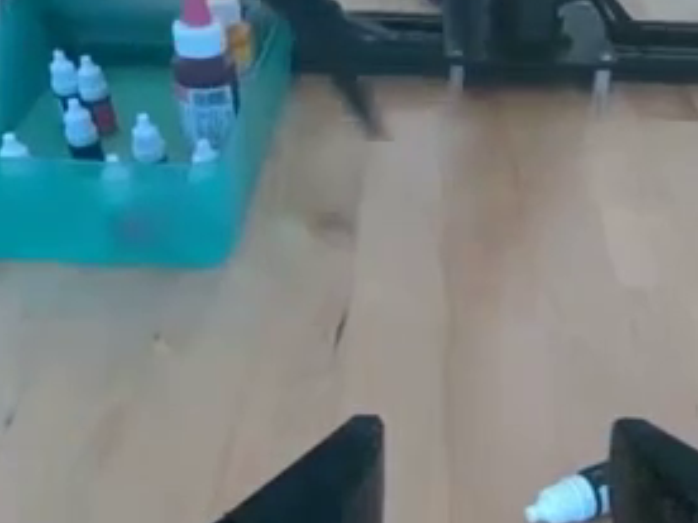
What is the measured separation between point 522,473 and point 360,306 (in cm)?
12.7

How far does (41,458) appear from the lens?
13.58 inches

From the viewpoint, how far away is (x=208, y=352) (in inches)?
15.53

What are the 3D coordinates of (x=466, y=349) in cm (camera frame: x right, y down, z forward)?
(5.7, 4.3, 39.0)

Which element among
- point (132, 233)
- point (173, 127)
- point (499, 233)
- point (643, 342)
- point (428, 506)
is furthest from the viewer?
point (173, 127)

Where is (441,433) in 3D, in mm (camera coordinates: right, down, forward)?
(40, 74, 349)

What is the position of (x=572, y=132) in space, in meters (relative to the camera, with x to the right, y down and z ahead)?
(0.155, -0.088, 0.563)

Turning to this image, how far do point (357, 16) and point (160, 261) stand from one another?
299mm

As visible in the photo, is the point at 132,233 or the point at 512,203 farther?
the point at 512,203

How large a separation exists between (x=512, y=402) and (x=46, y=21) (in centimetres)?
45.0

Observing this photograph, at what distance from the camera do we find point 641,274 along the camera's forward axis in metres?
0.43

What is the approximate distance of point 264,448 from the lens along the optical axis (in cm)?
34.6

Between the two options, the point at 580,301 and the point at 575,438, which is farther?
the point at 580,301

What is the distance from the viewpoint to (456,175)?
0.52 metres

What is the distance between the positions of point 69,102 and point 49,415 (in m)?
0.21

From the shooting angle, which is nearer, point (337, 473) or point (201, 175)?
point (337, 473)

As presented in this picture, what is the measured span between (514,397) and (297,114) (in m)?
0.30

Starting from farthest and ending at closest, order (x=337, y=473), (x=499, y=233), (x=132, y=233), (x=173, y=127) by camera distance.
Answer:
1. (x=173, y=127)
2. (x=499, y=233)
3. (x=132, y=233)
4. (x=337, y=473)

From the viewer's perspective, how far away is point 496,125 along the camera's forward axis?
57.1 centimetres

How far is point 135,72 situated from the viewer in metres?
0.63

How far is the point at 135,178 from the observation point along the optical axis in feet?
1.35

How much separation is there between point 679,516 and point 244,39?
0.45 metres

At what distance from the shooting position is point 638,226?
0.47 m
